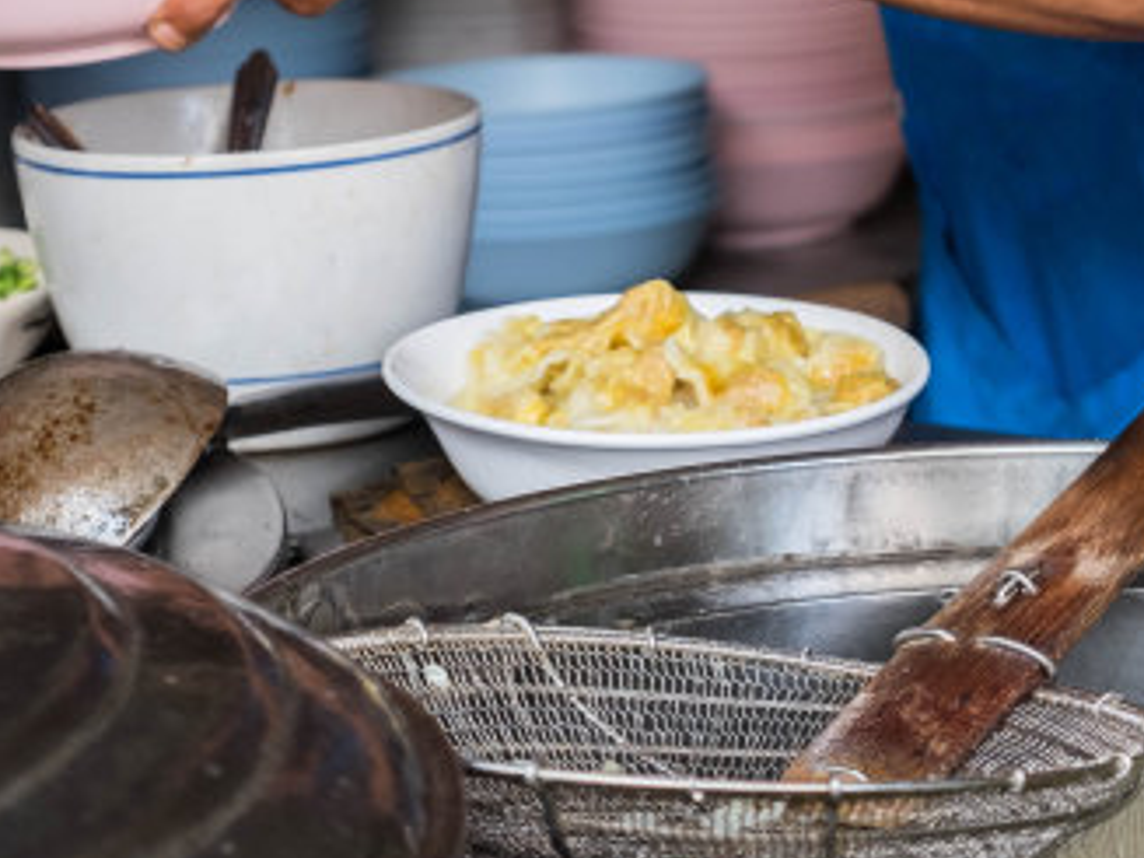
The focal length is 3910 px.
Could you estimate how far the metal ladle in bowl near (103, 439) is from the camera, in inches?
50.4 in.

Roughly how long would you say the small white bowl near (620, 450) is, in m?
0.178 m.

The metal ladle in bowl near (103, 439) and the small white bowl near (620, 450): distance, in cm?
17.2 cm.

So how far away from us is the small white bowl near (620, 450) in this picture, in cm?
130.6 cm.

